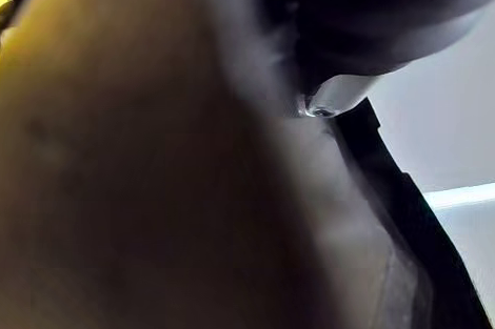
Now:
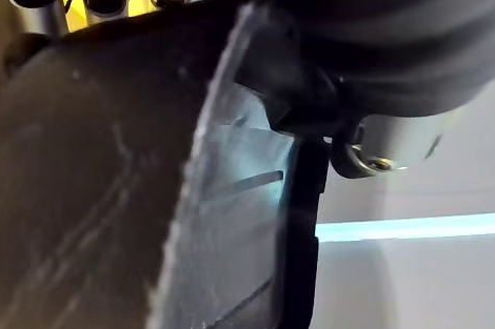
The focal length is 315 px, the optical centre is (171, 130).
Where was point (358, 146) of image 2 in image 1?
on the gripper
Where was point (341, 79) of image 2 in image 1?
on the gripper
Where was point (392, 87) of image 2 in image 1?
on the gripper
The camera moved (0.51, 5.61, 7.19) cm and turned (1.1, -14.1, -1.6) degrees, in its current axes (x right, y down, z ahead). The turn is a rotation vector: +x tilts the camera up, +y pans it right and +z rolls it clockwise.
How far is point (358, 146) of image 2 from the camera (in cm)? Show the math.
Same point in image 1: it moves with the camera, so can't triangulate
Depth ≈ 10.7 cm
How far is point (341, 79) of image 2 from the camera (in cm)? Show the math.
Same point in image 1: it moves with the camera, so can't triangulate
Depth ≈ 7.6 cm
